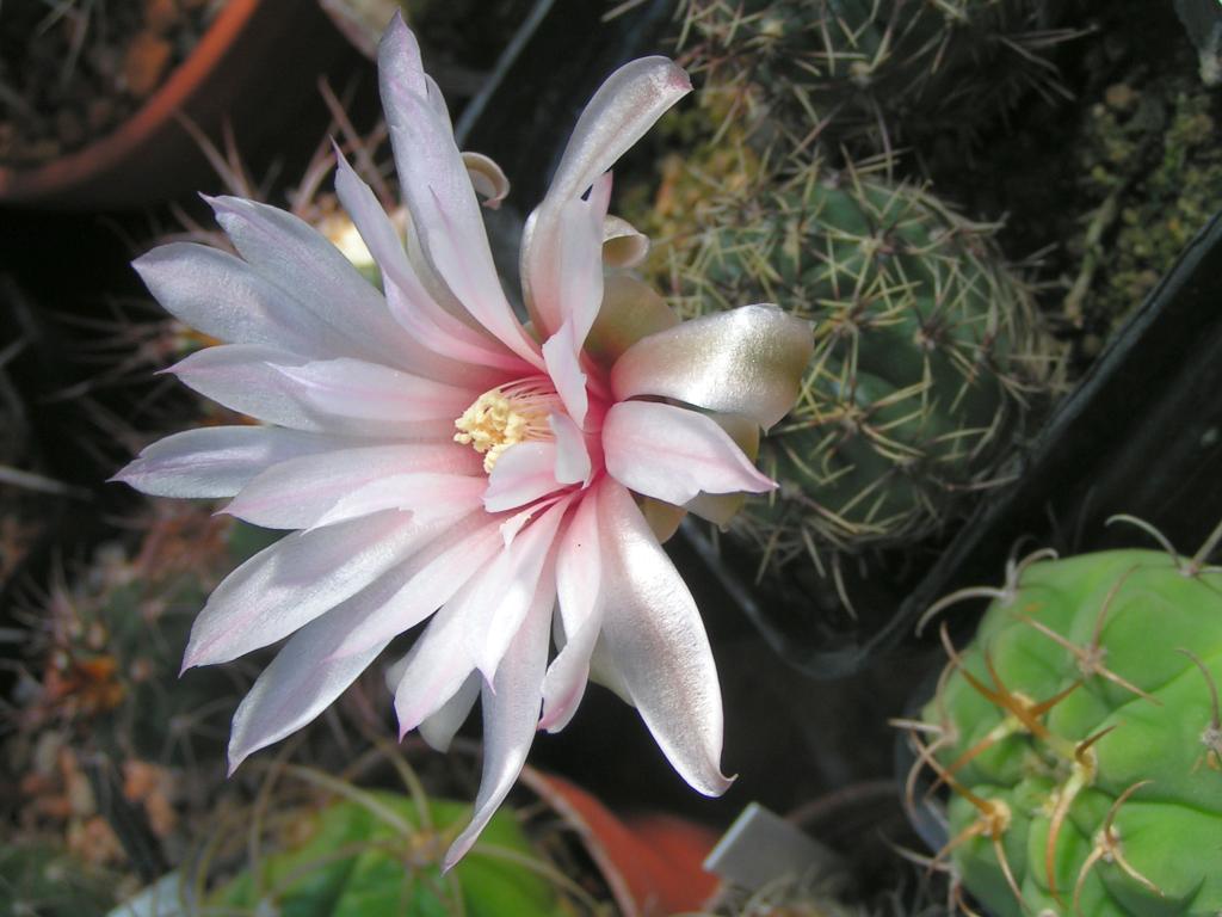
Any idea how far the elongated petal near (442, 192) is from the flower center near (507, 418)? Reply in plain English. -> Just about 2.1 centimetres.
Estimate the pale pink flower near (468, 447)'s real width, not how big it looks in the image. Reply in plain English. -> Roughly 6.0 centimetres.
